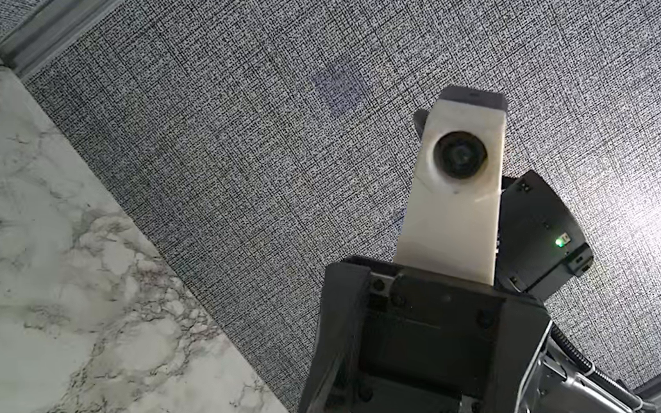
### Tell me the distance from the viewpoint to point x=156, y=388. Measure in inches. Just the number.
20.7

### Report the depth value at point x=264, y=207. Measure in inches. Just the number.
28.7

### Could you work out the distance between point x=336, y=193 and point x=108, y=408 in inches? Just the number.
15.7

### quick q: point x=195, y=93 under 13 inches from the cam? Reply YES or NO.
NO

